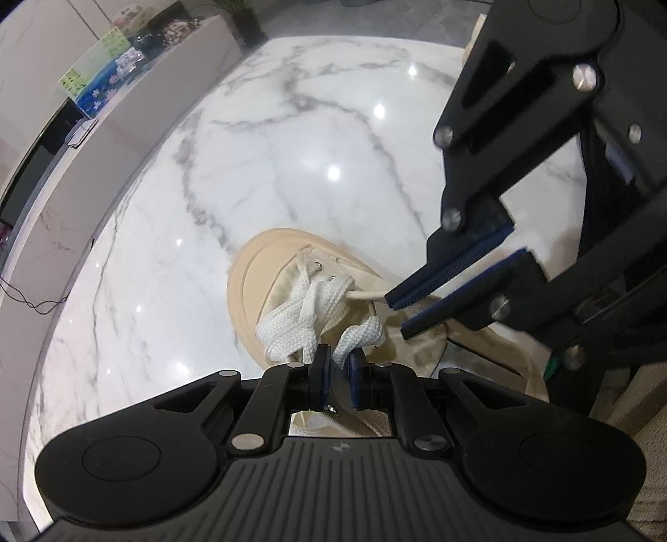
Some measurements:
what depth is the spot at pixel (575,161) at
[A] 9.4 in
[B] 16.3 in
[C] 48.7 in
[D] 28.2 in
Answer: A
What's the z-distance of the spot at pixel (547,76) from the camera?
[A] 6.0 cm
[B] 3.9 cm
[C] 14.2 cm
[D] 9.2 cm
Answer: A
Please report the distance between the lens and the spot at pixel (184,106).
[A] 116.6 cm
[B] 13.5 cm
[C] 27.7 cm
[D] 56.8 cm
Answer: A
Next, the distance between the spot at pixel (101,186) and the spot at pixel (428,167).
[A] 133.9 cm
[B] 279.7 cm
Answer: A
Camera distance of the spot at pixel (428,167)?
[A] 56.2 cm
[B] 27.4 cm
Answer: B
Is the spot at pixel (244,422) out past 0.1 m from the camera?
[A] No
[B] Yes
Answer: A
